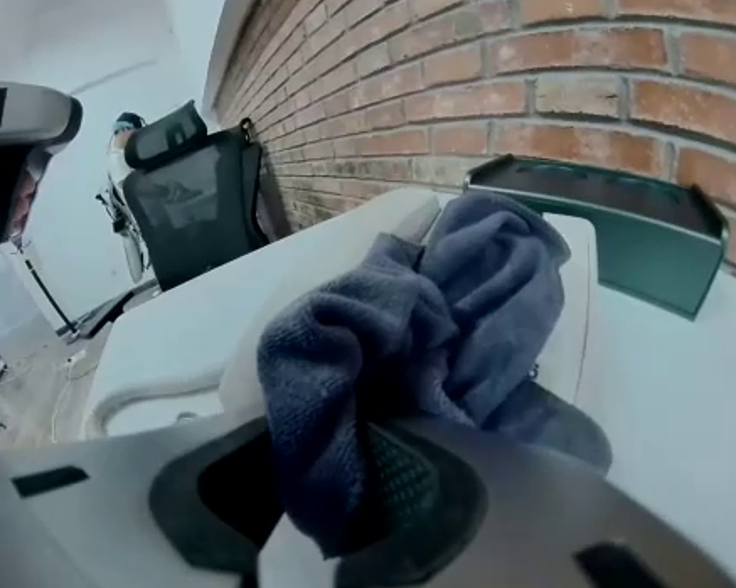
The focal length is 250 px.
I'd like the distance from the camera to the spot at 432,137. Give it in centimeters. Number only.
42.2
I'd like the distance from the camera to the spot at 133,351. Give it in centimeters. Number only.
21.3
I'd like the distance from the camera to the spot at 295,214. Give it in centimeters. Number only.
123.3
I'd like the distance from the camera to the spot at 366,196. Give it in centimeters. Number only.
67.7
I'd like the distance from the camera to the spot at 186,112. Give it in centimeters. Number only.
60.5
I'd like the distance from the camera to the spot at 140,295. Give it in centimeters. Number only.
203.3
